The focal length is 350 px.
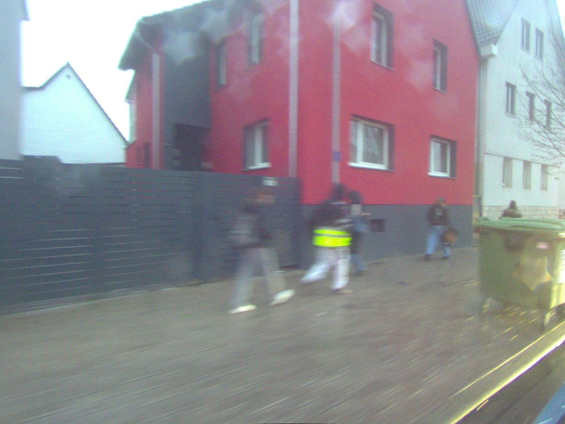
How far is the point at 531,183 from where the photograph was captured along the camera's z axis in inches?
604

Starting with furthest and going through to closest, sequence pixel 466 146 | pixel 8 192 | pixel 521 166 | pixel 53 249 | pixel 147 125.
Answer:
pixel 521 166 > pixel 147 125 > pixel 466 146 > pixel 53 249 > pixel 8 192

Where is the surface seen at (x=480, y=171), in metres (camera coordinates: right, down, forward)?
(7.52, -1.47, 13.04)

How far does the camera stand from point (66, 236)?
4.88m

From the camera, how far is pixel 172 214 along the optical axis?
227 inches

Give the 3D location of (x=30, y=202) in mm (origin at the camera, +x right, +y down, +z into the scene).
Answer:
(-3236, -121, 4631)

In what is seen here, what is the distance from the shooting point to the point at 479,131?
13.0 meters

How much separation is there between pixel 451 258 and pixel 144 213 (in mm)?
7691

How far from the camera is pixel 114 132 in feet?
77.3

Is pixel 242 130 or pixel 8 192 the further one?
pixel 242 130

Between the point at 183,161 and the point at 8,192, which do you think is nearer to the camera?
the point at 8,192

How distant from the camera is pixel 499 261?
465 centimetres

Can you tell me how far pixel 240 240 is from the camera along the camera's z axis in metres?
4.56

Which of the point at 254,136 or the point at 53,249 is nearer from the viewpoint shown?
the point at 53,249

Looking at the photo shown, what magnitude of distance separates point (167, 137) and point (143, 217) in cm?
611

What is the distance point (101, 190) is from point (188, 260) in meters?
1.68

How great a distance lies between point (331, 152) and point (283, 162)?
113cm

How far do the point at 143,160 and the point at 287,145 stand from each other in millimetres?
7810

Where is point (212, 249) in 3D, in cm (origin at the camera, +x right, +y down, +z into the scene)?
(-121, 62, 609)

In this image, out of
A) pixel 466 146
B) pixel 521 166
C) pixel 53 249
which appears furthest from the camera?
pixel 521 166

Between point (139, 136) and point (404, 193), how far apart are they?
10.3 m

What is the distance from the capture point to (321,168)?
299 inches

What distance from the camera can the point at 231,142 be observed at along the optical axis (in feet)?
34.4
